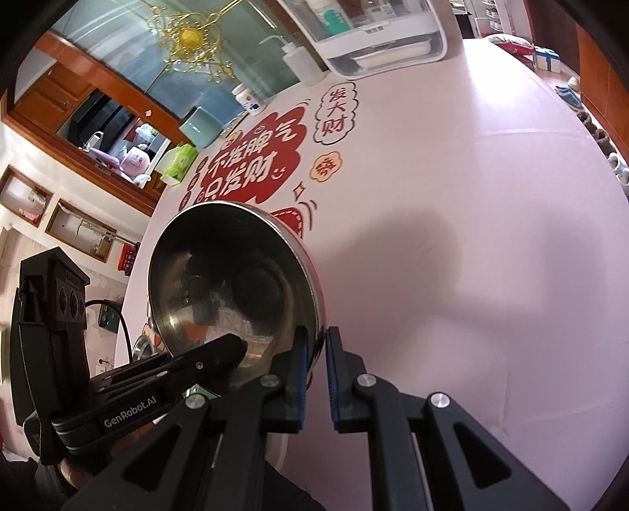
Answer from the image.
### Which is farther out, point (385,141) or point (193,126)?
point (193,126)

### Point (362,107) — depth in cm?
33.0 centimetres

### How much distance separates the camera from point (464,271) in cm?
17.9 centimetres

### What's the range from the camera to point (232,329) in cm?
16.9 centimetres

